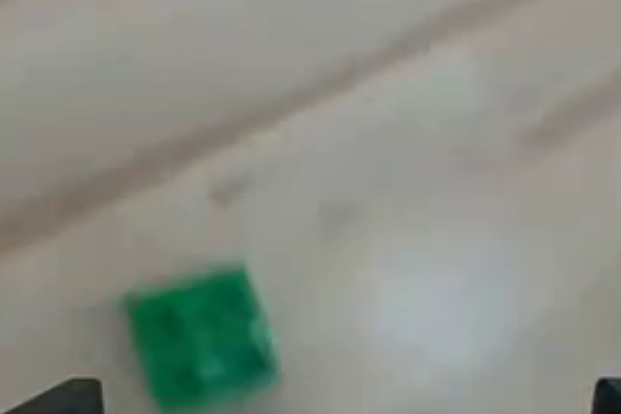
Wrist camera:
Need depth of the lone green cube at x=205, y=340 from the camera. About 19.4 cm from the camera.
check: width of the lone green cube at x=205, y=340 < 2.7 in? Yes.
